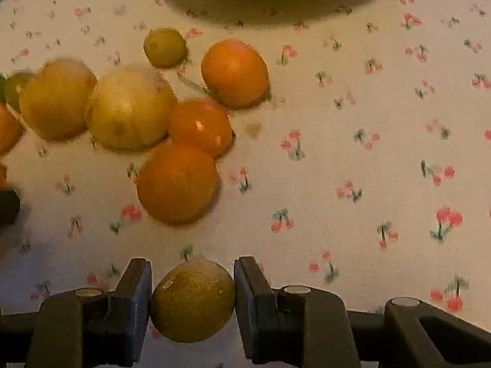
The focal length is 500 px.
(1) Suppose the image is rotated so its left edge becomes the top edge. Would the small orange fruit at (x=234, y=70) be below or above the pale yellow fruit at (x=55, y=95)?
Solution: below
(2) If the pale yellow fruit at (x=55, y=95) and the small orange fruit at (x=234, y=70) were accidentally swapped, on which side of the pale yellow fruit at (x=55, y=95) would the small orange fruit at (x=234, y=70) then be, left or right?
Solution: left
